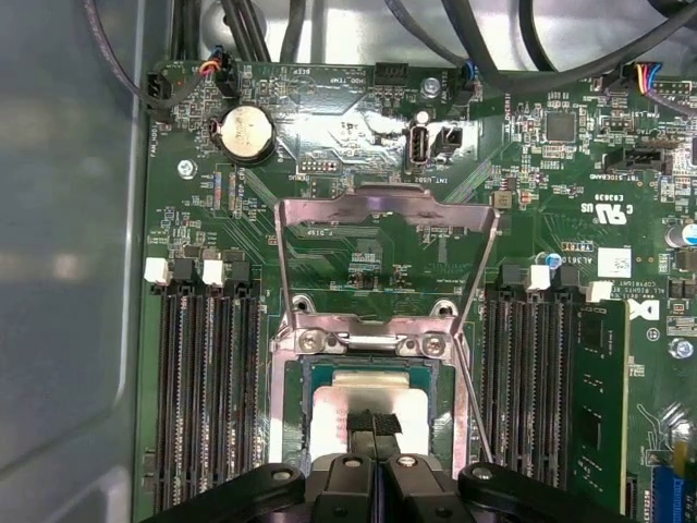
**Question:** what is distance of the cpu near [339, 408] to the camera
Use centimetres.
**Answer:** 16.0 cm

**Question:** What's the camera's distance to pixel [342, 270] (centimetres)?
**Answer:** 16.9 cm

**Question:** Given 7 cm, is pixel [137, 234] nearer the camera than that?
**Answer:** no

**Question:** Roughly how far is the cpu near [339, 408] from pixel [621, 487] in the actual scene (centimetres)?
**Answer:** 9.4 cm

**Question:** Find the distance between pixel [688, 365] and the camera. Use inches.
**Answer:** 6.6 in

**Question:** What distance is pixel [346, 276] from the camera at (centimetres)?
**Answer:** 16.9 cm

